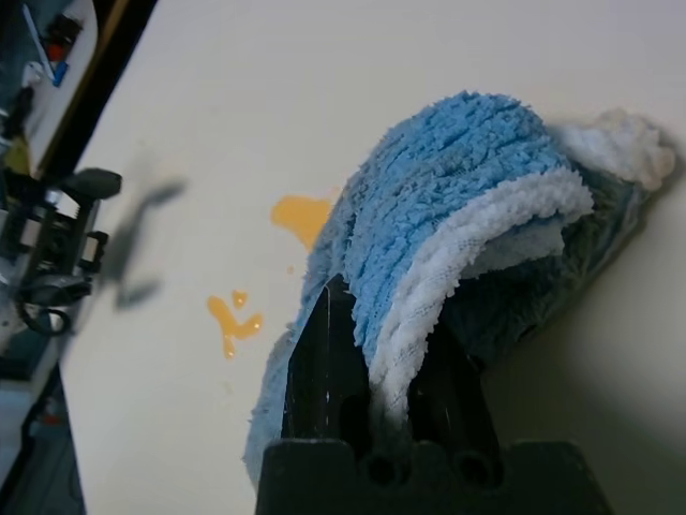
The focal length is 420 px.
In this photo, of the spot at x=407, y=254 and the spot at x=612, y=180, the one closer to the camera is the spot at x=407, y=254.
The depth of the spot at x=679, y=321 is 4.0 in.
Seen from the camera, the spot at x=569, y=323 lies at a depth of 4.7 in.
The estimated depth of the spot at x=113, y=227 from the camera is 18.2 in.
